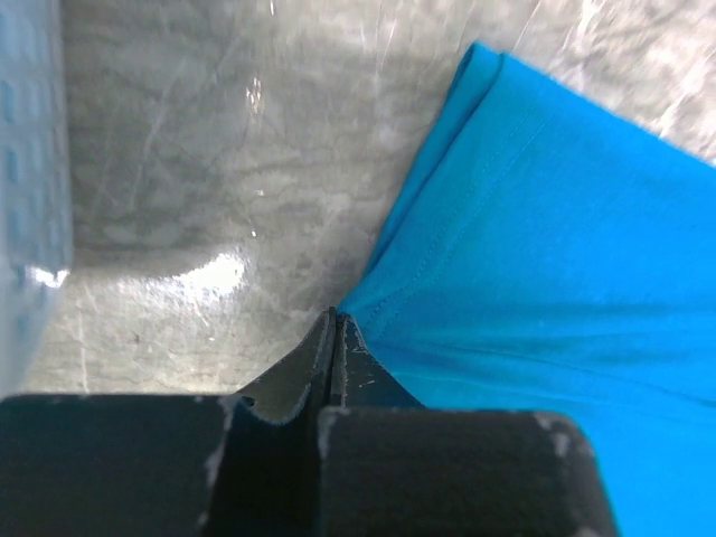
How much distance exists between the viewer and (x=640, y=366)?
181 mm

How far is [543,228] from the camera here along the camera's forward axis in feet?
0.507

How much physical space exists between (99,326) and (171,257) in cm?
3.7

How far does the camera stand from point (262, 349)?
0.538 ft

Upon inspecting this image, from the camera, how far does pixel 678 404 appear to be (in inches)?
7.53

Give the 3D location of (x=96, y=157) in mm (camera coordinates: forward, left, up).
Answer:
(135, 81, 36)

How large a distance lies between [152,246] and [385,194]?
0.263ft

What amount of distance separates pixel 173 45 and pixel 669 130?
167 mm

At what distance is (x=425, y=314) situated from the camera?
0.160 meters

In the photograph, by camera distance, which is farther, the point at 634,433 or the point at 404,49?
the point at 634,433

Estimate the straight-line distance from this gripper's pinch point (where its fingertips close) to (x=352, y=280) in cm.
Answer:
1.8

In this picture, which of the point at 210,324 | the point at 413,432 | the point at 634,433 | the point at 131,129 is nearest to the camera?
the point at 413,432

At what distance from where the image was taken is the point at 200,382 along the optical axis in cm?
16.6

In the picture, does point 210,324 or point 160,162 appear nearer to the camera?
point 160,162

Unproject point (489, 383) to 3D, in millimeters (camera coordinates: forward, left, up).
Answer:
(174, -53, -45)

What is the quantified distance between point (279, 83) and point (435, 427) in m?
0.126

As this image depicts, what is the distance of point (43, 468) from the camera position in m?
0.031

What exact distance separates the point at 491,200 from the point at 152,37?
0.116 meters

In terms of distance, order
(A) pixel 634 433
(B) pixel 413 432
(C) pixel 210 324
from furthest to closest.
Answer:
1. (A) pixel 634 433
2. (C) pixel 210 324
3. (B) pixel 413 432

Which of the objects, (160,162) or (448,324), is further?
(448,324)

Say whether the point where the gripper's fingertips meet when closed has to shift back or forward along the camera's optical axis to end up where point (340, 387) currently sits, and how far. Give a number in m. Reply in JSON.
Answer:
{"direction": "back", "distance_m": 0.065}

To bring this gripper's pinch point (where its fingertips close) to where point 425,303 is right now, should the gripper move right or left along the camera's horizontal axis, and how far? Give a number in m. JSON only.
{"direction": "right", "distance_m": 0.031}

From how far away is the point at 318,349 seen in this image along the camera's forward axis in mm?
106

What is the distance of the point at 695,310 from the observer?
6.84 inches

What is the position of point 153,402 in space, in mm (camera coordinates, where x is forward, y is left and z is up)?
(34, 16, -10)

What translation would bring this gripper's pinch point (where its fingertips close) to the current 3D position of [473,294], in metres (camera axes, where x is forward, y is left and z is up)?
(0.011, -0.049, 0.009)
